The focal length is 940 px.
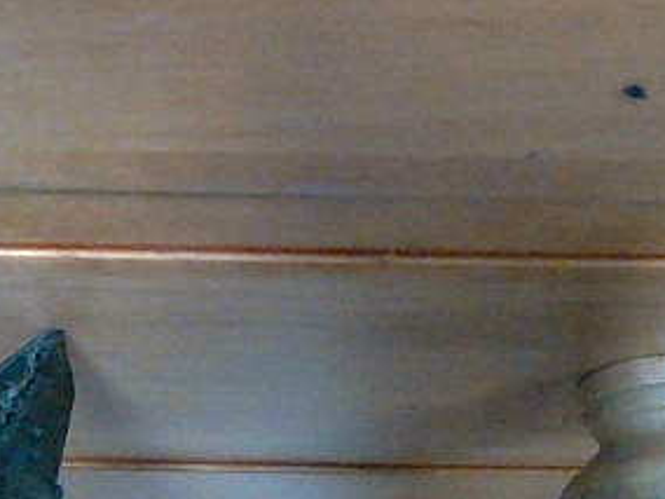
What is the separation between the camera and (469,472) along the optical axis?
13.4 centimetres

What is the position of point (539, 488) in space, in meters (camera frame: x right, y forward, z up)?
(0.030, 0.140, -0.034)

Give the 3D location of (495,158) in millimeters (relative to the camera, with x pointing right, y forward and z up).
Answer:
(12, 69, 7)

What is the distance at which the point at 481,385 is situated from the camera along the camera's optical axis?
0.107 m

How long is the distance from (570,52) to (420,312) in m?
0.039

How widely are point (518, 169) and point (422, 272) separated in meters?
0.019

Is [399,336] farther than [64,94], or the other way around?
[399,336]

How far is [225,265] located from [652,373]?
0.155 ft

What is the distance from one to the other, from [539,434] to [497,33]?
73 mm

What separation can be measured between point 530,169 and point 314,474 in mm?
77

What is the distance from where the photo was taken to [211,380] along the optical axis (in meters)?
0.107

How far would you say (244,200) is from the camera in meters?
0.078

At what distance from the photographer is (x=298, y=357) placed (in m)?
0.102

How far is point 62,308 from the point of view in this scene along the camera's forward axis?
0.096 m

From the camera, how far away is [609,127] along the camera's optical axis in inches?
2.60

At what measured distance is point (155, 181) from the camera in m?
0.075

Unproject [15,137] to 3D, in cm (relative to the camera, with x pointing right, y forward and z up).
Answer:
(-2.4, 7.0, 0.9)

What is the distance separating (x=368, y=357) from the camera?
4.00 inches
